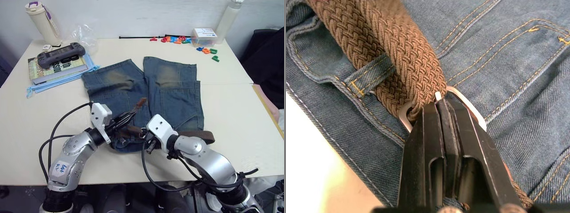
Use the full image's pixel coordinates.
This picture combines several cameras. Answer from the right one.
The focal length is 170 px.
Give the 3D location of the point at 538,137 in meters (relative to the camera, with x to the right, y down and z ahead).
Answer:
(0.066, 0.020, 0.102)

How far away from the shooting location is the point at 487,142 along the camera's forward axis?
64mm

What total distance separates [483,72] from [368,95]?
0.08 meters

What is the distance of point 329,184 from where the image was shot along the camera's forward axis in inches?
3.94

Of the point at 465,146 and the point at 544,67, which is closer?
the point at 465,146

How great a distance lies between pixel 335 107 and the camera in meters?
0.11

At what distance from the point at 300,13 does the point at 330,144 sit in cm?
9.8

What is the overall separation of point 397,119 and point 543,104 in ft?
0.31

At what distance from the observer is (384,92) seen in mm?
108

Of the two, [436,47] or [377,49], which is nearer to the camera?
[377,49]

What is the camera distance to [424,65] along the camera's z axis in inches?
3.63

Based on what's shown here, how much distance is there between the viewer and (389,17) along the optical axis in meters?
0.10

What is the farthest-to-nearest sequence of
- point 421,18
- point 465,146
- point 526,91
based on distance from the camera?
point 421,18 > point 526,91 > point 465,146

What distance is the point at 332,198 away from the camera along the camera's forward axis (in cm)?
9.8

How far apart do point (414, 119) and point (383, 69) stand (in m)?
0.04

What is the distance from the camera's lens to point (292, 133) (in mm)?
108

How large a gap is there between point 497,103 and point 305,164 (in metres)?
0.12

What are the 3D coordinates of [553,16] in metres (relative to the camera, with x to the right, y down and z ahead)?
(0.112, -0.078, 0.152)

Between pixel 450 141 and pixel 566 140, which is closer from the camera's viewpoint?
pixel 450 141

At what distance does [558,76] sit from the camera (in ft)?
0.39

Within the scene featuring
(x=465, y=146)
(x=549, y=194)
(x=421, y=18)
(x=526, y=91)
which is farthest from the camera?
(x=421, y=18)

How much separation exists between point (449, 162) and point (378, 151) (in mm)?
58

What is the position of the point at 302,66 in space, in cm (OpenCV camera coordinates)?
(-8.6, -2.7, 12.0)
